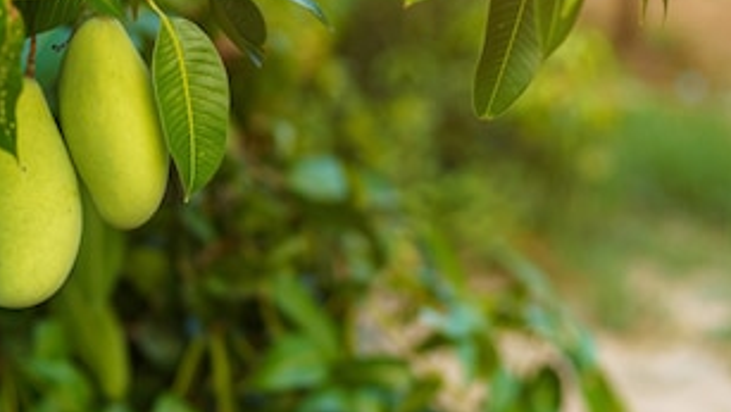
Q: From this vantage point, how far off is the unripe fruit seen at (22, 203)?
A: 128.9 cm
